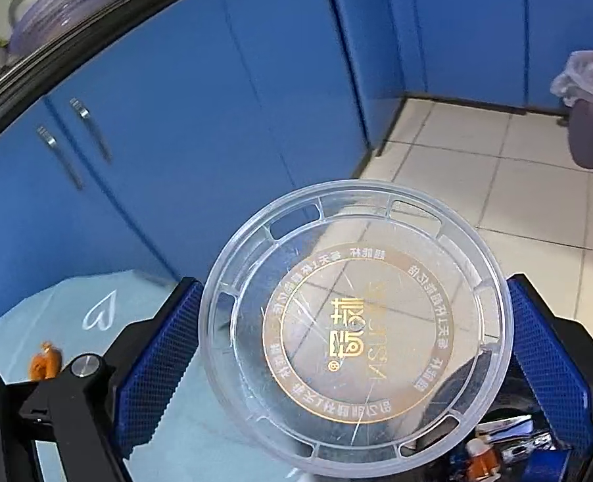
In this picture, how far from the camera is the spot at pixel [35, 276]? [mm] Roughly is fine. 500
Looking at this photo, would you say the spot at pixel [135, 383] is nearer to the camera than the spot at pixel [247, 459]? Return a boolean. True
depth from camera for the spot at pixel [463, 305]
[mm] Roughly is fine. 110
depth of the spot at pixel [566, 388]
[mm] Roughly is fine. 68
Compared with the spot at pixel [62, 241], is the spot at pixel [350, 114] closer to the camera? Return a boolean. False
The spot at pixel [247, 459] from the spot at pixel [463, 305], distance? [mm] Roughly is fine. 200
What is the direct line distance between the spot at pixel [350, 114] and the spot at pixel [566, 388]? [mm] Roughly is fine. 1130
